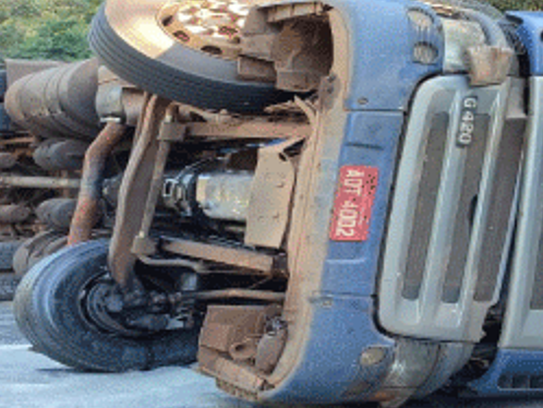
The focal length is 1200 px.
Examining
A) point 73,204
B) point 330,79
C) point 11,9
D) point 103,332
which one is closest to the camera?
point 330,79

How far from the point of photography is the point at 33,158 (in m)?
8.72

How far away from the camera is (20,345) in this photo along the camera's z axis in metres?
6.73

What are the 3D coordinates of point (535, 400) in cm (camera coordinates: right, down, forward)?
(111, 83, 506)

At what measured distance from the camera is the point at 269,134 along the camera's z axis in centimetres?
501

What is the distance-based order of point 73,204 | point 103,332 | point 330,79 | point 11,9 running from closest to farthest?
1. point 330,79
2. point 103,332
3. point 73,204
4. point 11,9

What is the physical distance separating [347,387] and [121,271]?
61.8 inches

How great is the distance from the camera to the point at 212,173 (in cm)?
546

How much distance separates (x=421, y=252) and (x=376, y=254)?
19 cm

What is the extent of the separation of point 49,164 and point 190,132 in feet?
9.59

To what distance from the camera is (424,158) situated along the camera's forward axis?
4.40 meters

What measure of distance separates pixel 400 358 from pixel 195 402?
1049 mm

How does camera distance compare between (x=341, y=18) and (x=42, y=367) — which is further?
(x=42, y=367)

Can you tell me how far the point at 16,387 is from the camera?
5.49m

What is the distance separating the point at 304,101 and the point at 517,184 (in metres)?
0.88

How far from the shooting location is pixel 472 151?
447 cm

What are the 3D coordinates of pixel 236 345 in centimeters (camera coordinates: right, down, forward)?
(-14, 57, 485)

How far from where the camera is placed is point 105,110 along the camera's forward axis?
260 inches

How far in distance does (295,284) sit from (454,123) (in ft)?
2.73

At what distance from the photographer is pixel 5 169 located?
9.34 m

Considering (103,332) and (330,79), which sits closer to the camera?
(330,79)

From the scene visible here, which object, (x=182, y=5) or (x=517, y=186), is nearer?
(x=517, y=186)

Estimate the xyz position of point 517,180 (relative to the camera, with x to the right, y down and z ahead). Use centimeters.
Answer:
(93, -9, 456)
